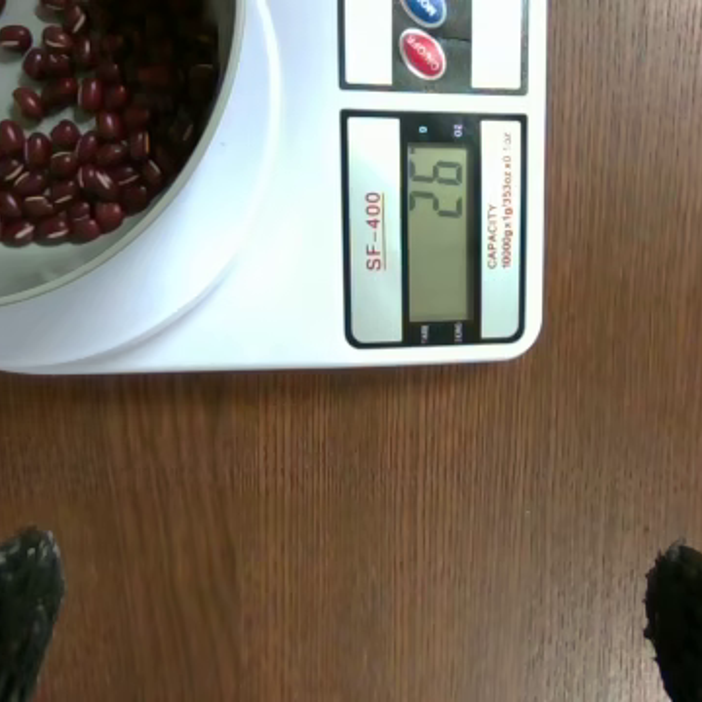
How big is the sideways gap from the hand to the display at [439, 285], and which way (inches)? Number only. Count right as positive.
1
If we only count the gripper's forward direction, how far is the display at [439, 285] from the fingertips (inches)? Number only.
4
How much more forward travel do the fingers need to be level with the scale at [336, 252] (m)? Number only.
0.11
